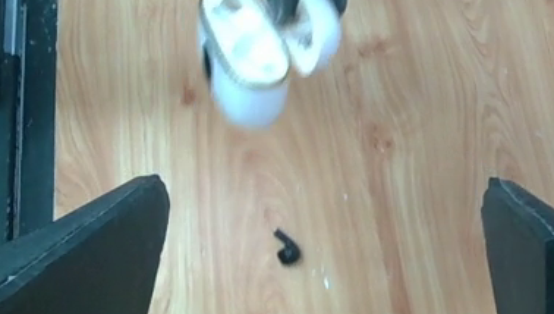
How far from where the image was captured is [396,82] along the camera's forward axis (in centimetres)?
54.6

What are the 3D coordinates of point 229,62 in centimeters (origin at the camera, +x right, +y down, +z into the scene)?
(-1.5, -3.1, 20.5)

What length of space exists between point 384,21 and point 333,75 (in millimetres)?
73

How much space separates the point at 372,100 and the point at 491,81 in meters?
0.108

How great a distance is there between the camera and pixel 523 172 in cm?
51.1

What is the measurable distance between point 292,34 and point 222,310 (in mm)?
332

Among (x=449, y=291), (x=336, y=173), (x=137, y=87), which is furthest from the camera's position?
(x=137, y=87)

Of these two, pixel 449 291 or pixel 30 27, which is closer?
pixel 449 291

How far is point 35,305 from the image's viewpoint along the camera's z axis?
96 millimetres

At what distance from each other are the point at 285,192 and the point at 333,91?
3.92 inches

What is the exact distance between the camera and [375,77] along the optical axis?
1.804 feet

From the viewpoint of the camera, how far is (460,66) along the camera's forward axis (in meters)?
0.546

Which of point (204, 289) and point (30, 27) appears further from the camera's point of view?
point (30, 27)

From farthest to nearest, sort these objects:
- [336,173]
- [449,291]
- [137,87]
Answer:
[137,87] → [336,173] → [449,291]

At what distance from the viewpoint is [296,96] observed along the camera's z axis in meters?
0.550

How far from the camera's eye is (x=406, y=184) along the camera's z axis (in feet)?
1.696

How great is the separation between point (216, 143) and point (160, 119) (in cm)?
5.4

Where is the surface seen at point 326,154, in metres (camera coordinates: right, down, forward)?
(0.043, -0.002, 0.531)

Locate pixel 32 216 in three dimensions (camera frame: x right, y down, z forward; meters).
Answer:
(-0.197, 0.048, 0.539)

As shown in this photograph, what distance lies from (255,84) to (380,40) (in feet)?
1.253

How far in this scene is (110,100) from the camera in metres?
0.564

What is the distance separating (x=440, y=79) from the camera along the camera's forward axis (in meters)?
0.544

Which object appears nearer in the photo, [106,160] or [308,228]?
[308,228]
